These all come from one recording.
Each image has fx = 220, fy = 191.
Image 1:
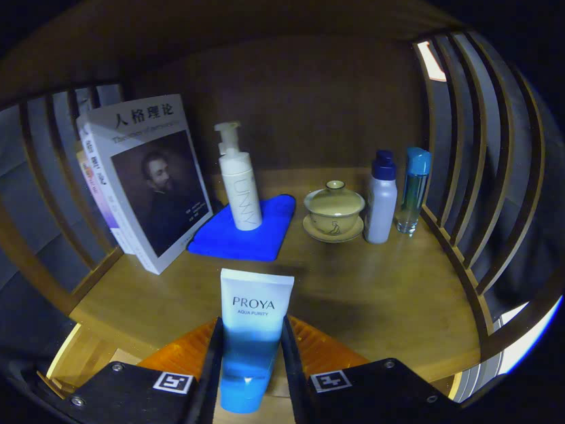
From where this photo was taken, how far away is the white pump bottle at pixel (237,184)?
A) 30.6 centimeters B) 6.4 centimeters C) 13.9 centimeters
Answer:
A
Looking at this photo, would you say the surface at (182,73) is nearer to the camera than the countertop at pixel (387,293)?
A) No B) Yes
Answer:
A
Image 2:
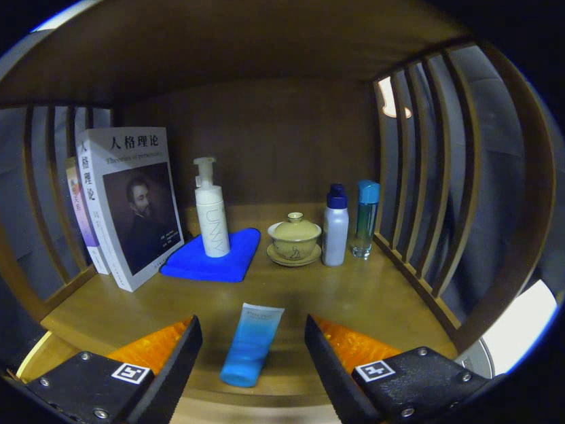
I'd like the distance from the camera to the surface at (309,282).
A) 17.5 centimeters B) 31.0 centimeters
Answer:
B
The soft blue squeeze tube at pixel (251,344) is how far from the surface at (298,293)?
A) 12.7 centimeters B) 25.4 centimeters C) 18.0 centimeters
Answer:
A
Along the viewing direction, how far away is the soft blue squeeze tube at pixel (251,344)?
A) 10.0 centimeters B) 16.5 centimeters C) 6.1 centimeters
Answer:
B
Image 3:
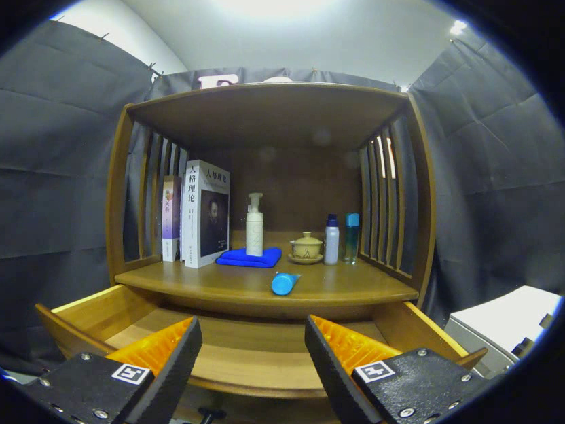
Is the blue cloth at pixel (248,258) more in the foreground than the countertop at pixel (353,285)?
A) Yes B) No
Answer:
B
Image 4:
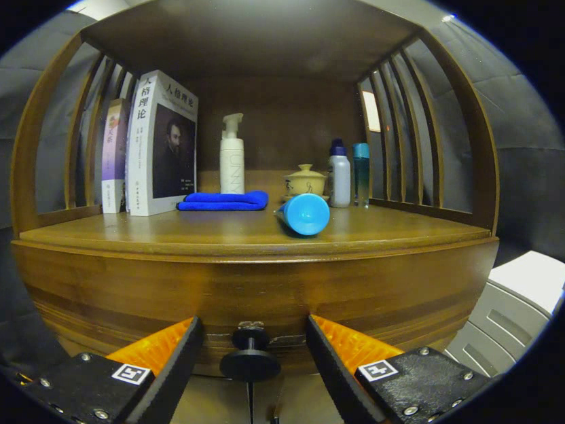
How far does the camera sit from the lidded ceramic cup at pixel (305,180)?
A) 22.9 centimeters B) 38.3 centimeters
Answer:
B
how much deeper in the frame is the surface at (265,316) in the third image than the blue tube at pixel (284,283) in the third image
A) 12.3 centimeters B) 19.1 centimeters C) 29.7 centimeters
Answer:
A
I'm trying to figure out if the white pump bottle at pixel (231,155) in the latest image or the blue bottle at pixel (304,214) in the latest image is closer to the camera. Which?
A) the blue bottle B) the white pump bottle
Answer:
A
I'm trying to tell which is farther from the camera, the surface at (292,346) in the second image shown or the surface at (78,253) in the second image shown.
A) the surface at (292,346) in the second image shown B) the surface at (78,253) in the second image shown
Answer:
B
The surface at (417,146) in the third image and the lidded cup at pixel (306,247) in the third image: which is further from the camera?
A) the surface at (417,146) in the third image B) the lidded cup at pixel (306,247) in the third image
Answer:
B
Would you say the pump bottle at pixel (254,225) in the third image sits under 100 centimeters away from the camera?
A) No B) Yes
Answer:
B
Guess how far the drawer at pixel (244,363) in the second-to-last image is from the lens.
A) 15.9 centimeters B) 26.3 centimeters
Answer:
B
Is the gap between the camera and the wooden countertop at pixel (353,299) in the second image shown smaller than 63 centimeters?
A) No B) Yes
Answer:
B
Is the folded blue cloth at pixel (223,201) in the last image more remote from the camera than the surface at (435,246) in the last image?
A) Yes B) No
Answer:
A
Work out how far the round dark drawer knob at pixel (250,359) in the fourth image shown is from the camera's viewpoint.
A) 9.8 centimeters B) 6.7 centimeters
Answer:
A
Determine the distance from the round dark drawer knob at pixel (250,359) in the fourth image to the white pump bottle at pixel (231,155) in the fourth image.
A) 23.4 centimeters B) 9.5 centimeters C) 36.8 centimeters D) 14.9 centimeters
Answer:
C
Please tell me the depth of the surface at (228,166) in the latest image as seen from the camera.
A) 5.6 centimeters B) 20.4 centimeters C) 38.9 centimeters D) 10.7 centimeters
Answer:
C
